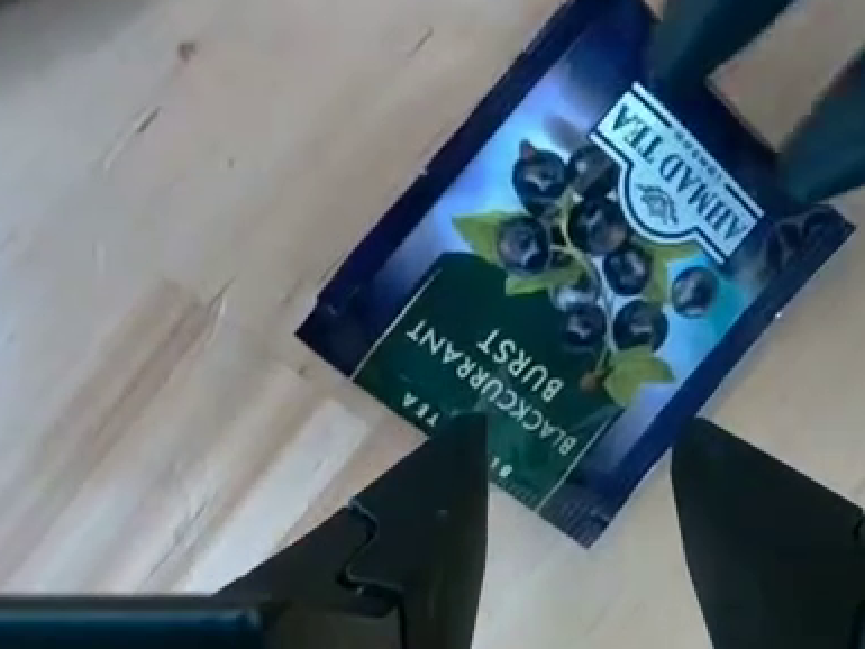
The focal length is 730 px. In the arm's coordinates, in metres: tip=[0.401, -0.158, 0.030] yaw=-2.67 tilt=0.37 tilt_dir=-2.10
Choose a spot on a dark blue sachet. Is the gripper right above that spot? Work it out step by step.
Dark blue sachet: at (569, 333)
Where the gripper would land: (554, 422)
Offset right in the picture ~ 0.002 m
Offset up in the picture ~ 0.016 m
Picture right, in the arm's axes = (cos(yaw), sin(yaw)) = (cos(-2.67), sin(-2.67)) = (-0.891, -0.454)
Picture up, in the arm's axes = (-sin(yaw), cos(yaw)) = (0.454, -0.891)
Move = offset right * picture right + offset up * picture up = 0.002 * (-0.891, -0.454) + 0.016 * (0.454, -0.891) = (0.005, -0.015) m
Goal = tip + move = (0.401, -0.158) + (0.005, -0.015) = (0.406, -0.173) m
Length of the move = sqrt(0.005**2 + (-0.015)**2) = 0.016 m
Lined up (within 0.02 m)? 0.016 < 0.02, so yes
